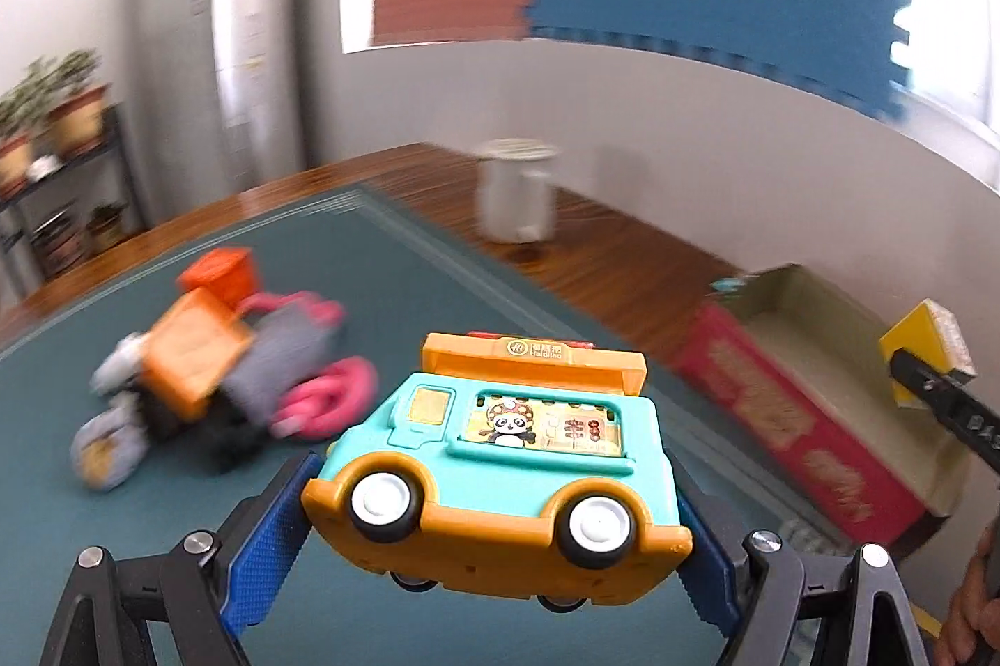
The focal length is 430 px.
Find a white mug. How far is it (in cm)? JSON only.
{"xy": [516, 196], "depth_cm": 43.0}
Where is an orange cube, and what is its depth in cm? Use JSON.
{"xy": [226, 272], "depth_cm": 34.0}
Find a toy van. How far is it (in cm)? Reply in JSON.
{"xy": [512, 469], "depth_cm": 8.0}
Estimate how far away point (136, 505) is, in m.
0.206
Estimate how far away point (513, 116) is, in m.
0.636
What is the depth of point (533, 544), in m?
0.068
